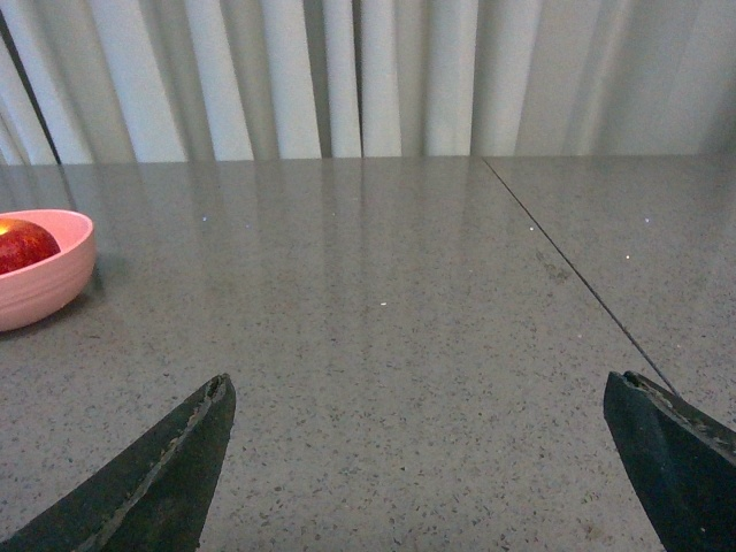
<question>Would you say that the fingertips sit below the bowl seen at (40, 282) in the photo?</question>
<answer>Yes</answer>
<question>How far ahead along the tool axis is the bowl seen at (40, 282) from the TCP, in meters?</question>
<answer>~0.192 m</answer>
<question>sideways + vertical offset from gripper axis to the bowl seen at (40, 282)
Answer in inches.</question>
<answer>Left: 9.2 in, down: 3.4 in</answer>
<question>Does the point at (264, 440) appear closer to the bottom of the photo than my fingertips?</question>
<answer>Yes</answer>
